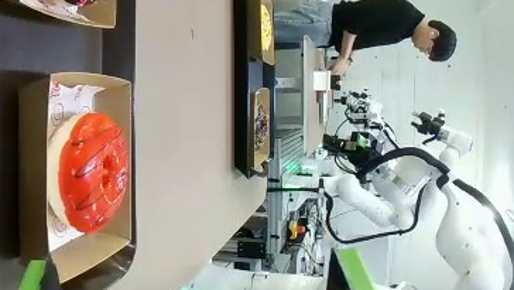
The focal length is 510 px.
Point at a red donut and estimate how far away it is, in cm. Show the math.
Position in the image: (86, 150)
Opposite edges: (87, 113), (87, 232)
Apparent span = 232 - 113 = 119 px
Actual span ≈ 9.1 cm
Distance = focal length × actual span / apparent span = 510 × 9.1 / 119 = 39.0 cm
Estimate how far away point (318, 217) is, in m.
3.086
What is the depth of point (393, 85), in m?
4.424
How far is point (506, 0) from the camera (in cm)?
368.8
